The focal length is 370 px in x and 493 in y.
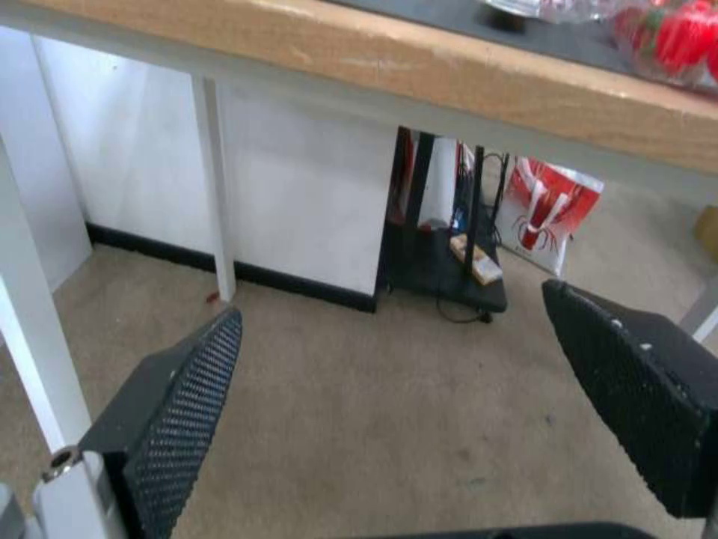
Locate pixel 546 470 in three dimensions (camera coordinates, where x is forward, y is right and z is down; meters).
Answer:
(0.869, 0.438, 0.343)

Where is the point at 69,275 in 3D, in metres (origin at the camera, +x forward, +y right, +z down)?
(1.017, -0.827, -0.006)

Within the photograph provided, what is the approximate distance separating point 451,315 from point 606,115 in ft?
3.313

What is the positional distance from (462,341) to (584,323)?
1.038 metres

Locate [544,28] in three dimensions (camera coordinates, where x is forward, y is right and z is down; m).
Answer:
(0.210, 0.106, -0.109)

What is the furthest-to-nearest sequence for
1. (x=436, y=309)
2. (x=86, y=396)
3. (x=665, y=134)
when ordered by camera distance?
(x=436, y=309) → (x=86, y=396) → (x=665, y=134)

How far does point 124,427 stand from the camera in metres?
0.073

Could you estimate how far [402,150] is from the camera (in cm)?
116.3

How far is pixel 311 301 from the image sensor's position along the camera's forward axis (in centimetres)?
110.3

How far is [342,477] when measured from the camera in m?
0.785

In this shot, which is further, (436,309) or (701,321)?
(436,309)

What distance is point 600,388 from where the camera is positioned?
0.302 feet

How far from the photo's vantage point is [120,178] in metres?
1.001

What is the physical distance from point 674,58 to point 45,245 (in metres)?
1.238

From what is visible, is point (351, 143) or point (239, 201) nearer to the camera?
point (351, 143)

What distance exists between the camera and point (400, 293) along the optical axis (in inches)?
46.90

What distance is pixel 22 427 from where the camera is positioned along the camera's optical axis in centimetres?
74.7

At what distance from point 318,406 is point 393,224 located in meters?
0.580

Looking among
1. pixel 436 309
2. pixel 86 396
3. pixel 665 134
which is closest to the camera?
pixel 665 134

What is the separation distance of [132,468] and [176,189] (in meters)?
1.064

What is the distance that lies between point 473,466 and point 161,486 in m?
0.880

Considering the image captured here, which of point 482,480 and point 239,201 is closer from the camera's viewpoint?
point 482,480

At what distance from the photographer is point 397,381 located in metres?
0.967
